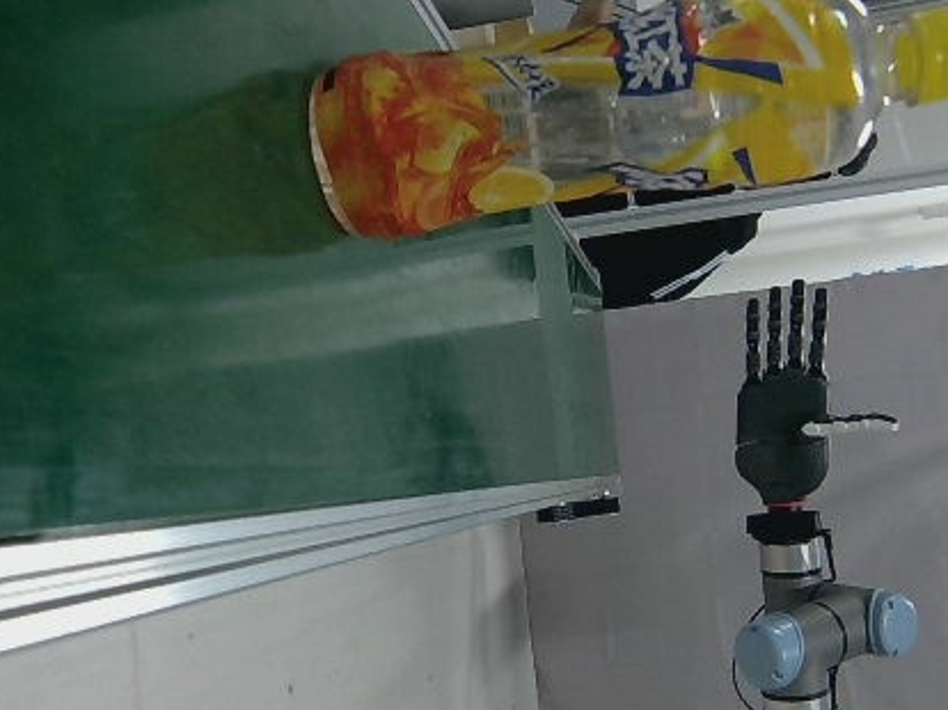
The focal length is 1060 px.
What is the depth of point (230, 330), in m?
0.28
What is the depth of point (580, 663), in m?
1.70
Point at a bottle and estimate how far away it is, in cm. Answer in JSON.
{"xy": [754, 88], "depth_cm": 36.0}
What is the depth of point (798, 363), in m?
1.30
